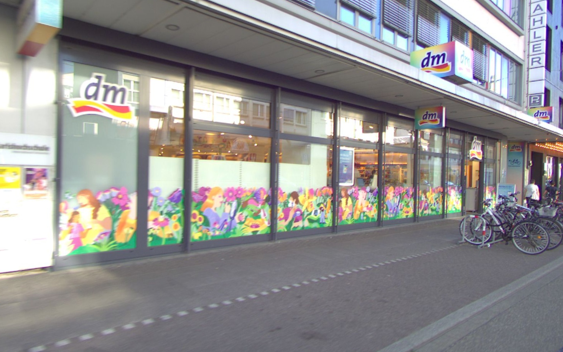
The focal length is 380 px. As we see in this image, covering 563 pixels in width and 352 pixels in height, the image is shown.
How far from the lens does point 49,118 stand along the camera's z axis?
16.5ft

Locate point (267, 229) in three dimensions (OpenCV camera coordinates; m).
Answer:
(-0.30, 1.07, 7.95)

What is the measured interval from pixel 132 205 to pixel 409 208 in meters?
8.93

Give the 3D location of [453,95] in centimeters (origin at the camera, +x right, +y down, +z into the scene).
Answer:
(447, -203, 1043)

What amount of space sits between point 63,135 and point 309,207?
5.46 m

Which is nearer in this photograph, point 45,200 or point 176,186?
point 45,200

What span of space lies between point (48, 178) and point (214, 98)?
400 cm

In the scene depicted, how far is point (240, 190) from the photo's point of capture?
7.42 meters

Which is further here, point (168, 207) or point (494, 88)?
point (494, 88)

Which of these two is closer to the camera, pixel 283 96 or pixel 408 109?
pixel 283 96

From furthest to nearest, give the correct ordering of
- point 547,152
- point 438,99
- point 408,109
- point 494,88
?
point 547,152 > point 494,88 > point 408,109 > point 438,99

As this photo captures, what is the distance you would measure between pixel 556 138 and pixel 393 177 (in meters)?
8.50

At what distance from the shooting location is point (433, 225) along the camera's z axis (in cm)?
1156

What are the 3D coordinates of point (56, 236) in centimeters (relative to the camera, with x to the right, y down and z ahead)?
(-313, 81, 506)

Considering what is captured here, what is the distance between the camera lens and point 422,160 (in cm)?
1241

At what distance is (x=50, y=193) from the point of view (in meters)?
5.06

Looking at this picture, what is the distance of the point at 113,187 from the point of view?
5.70 meters

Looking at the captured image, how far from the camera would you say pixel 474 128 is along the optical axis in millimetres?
15299

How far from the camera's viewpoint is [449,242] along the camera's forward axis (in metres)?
9.14

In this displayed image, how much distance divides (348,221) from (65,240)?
6.77m

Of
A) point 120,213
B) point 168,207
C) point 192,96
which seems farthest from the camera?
point 192,96

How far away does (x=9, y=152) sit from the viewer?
4686 mm

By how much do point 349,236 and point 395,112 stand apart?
14.5ft
